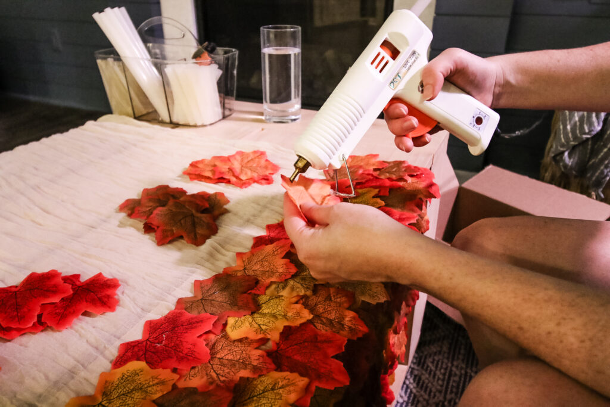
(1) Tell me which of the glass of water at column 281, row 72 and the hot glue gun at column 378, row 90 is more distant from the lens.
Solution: The glass of water
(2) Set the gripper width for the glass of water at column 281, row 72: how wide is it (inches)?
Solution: 2.1 in
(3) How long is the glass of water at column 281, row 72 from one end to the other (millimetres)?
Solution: 144 mm
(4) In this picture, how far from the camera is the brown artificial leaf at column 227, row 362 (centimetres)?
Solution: 36.5 cm
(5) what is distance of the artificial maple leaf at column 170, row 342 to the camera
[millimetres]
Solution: 376 mm
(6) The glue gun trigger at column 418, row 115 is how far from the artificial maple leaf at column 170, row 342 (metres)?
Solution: 0.328 m
